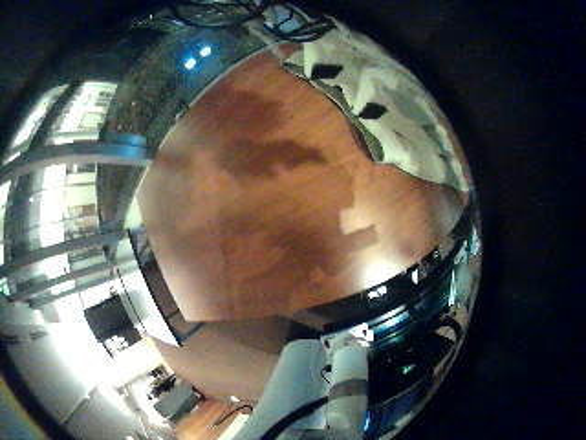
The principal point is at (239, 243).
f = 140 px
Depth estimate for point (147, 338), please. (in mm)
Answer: ~3154 millimeters
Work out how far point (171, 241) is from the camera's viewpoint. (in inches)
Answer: ~17.0 inches
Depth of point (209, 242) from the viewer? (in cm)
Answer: ~34.3 centimeters
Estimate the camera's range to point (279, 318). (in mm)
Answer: ~1125 millimeters
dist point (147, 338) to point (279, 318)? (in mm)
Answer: ~4356 millimeters
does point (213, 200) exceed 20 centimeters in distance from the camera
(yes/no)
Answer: yes
